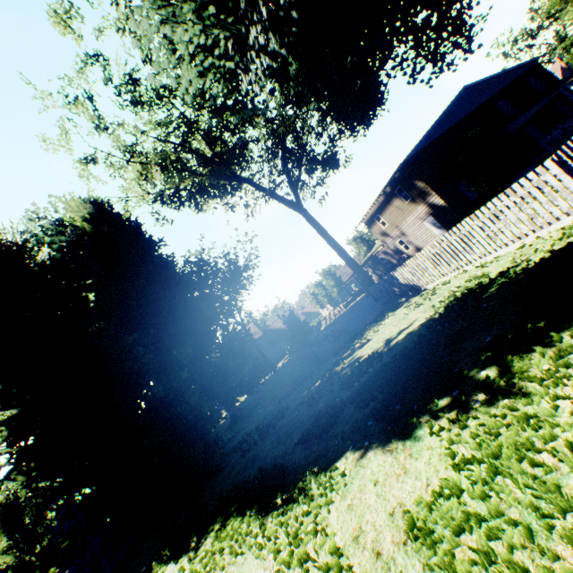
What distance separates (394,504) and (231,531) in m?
3.64

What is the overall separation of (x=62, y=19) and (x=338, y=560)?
22.0m

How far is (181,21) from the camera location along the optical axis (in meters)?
9.20

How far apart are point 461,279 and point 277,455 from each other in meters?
7.11

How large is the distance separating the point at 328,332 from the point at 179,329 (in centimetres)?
1464

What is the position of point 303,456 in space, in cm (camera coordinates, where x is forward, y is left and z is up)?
(572, -35, -339)

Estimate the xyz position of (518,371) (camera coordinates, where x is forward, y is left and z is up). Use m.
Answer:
(3.14, -2.55, -0.93)

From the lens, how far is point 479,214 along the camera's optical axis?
299 inches

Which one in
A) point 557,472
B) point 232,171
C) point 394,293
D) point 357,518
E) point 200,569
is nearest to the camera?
point 557,472

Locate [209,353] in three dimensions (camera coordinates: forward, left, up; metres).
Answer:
(26.83, 7.25, -6.25)

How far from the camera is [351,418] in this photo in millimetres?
5594

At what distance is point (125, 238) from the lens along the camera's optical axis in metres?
27.2

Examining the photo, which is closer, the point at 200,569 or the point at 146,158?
the point at 200,569

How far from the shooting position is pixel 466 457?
2.73 meters

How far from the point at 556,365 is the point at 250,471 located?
23.7 feet

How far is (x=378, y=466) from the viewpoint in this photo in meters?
3.62

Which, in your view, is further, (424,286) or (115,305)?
(115,305)

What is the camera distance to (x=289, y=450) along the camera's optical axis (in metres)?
6.64

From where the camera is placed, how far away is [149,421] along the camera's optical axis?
1149cm

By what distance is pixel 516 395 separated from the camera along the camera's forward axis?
2873 millimetres

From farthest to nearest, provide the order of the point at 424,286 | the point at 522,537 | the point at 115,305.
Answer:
the point at 115,305
the point at 424,286
the point at 522,537

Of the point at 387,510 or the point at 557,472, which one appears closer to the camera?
the point at 557,472

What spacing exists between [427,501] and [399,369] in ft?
10.6
